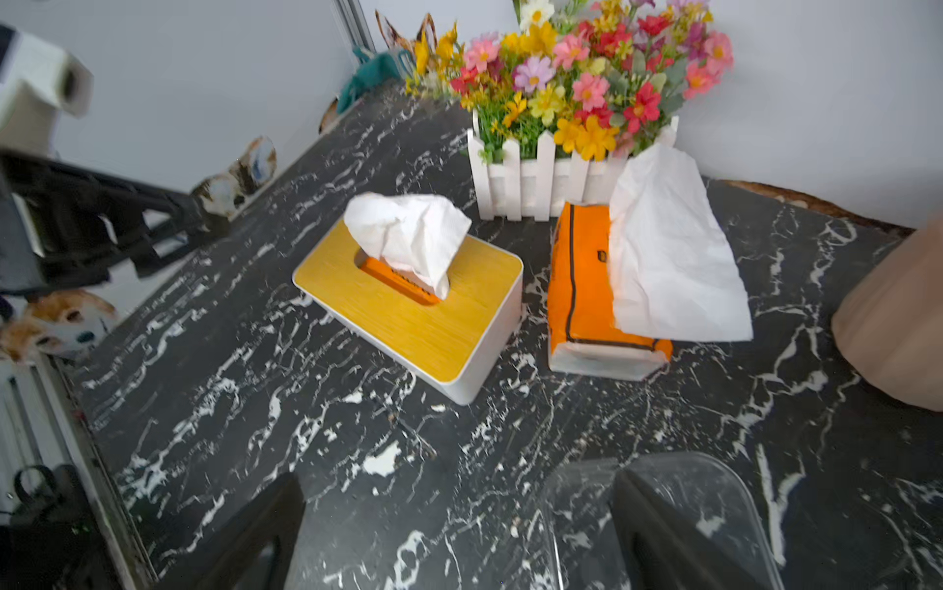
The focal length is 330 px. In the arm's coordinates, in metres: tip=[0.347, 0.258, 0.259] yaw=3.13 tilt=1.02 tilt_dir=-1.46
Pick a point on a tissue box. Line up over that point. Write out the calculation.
Tissue box: at (591, 349)
Going straight down, the gripper lands at: (508, 506)
Offset right in the image: about 0.082 m
Offset up in the image: about 0.107 m
Image right, in the arm's axes = (cos(yaw), sin(yaw)) = (cos(3.13), sin(3.13)) = (-1.000, 0.012)
Image up, in the arm's axes = (-sin(yaw), cos(yaw)) = (-0.012, -1.000)
Move = offset right * image right + offset up * image up = 0.082 * (-1.000, 0.012) + 0.107 * (-0.012, -1.000) = (-0.083, -0.106) m
New position = tip + move = (0.347, 0.258) + (-0.083, -0.106) = (0.264, 0.152) m
Distance to move = sqrt((-0.083)^2 + (-0.106)^2) = 0.135 m
Lined up before moving (within 0.02 m)? 0.135 >= 0.02, so no
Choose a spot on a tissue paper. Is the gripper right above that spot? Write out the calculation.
Tissue paper: at (679, 293)
Going straight down, the gripper lands at: (508, 506)
Offset right in the image: about 0.146 m
Offset up in the image: about 0.131 m
Image right, in the arm's axes = (cos(yaw), sin(yaw)) = (cos(3.13), sin(3.13)) = (-1.000, 0.012)
Image up, in the arm's axes = (-sin(yaw), cos(yaw)) = (-0.012, -1.000)
Move = offset right * image right + offset up * image up = 0.146 * (-1.000, 0.012) + 0.131 * (-0.012, -1.000) = (-0.148, -0.129) m
New position = tip + move = (0.347, 0.258) + (-0.148, -0.129) = (0.199, 0.129) m
Distance to move = sqrt((-0.148)^2 + (-0.129)^2) = 0.196 m
Lined up (within 0.02 m)? 0.196 >= 0.02, so no
